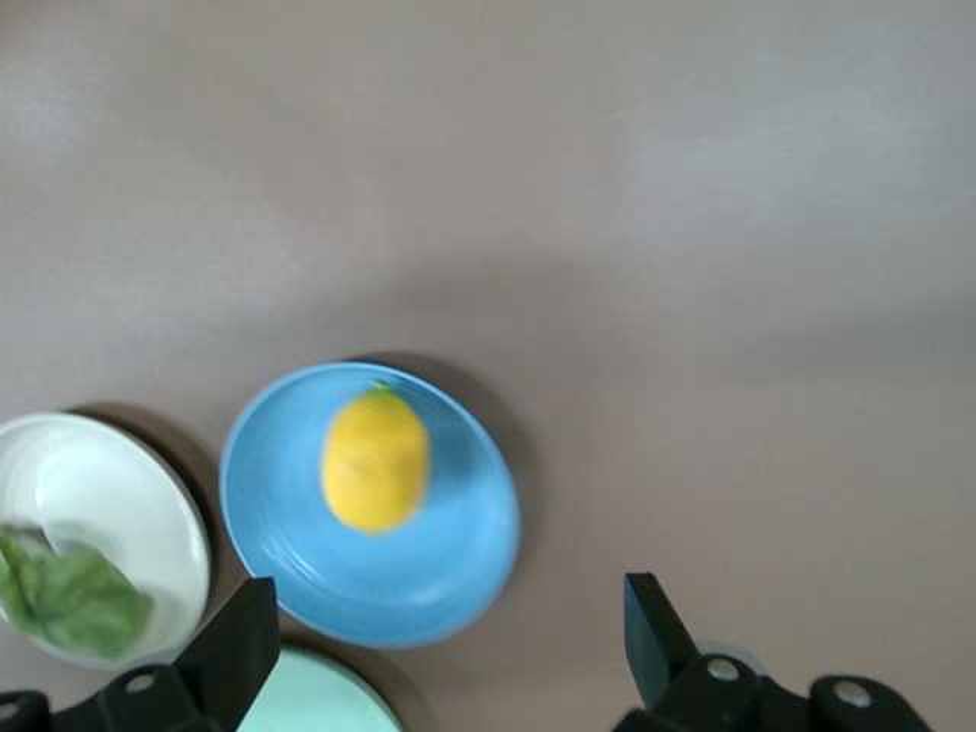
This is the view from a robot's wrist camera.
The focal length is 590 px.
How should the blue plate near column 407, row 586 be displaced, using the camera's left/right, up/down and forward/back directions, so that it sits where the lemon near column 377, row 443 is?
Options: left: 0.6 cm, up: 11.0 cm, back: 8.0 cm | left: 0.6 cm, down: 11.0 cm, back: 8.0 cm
left: 0.6 cm, up: 11.0 cm, back: 8.0 cm
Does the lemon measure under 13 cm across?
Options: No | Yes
Yes
